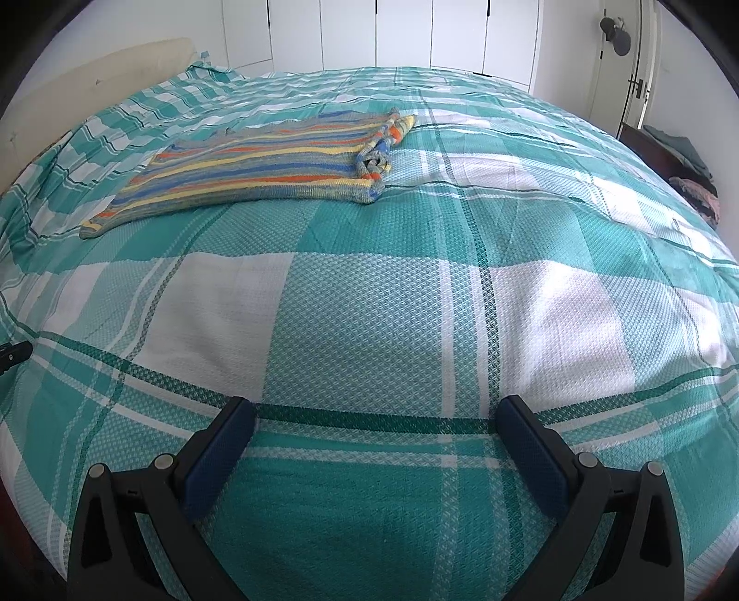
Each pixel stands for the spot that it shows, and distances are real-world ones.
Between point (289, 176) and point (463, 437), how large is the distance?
0.215 meters

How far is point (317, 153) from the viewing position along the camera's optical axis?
0.234 meters

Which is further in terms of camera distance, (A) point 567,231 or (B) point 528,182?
(B) point 528,182

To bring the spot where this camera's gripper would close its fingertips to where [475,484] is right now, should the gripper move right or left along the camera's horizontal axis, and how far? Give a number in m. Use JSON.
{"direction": "right", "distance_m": 0.032}

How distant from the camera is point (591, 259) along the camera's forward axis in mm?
133

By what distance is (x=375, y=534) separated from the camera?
0.221 feet

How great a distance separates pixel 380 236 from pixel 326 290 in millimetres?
44

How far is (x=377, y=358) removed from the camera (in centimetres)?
10.2

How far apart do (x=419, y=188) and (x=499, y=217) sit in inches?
2.43

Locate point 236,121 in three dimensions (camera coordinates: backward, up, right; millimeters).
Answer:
(-398, 371, -259)

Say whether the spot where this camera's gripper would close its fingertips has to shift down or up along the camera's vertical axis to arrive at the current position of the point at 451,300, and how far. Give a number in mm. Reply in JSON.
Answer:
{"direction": "up", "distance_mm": 44}

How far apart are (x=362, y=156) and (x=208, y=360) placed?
0.671 ft

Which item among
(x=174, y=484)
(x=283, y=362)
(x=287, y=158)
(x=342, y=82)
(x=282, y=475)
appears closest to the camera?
(x=174, y=484)

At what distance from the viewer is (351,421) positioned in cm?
9.1

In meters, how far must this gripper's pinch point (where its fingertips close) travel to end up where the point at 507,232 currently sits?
0.115

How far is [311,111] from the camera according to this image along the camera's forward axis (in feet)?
1.228

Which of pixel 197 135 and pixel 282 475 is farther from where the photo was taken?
pixel 197 135

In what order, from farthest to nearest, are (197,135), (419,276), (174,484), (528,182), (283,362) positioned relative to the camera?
(197,135)
(528,182)
(419,276)
(283,362)
(174,484)

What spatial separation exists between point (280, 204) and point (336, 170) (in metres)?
0.063

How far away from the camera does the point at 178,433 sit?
0.277 feet

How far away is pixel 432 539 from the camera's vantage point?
0.066 metres

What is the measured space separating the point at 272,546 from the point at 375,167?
238 mm

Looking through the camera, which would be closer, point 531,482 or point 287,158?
point 531,482

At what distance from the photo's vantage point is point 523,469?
2.85 inches

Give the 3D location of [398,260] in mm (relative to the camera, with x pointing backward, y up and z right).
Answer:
(-131, 27, 12)

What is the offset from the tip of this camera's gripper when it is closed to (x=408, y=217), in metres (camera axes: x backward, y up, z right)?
(-0.025, 0.093, 0.019)

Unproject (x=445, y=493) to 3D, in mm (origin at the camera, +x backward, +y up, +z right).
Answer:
(-75, -55, 23)
